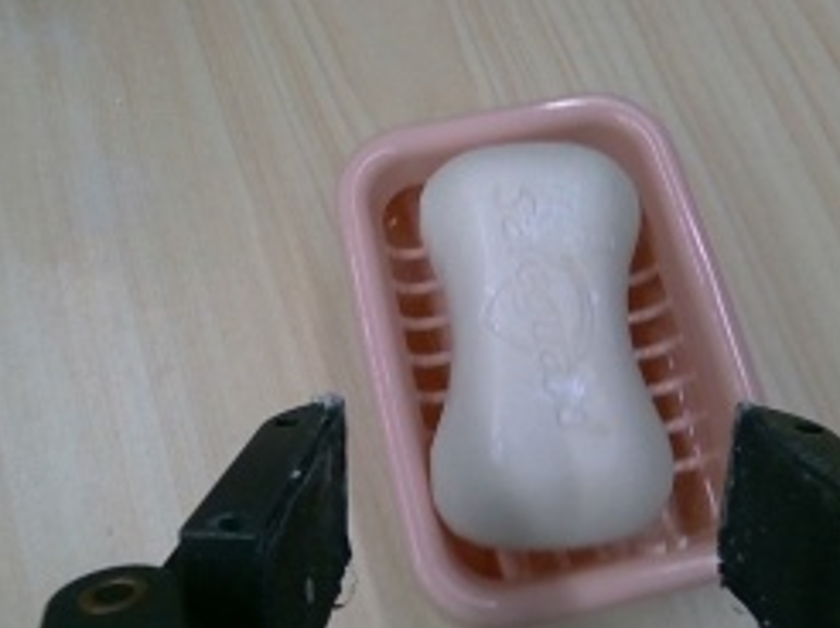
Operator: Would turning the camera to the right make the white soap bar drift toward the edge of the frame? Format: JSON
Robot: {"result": "no"}
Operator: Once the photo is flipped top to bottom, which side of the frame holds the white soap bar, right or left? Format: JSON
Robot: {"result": "right"}
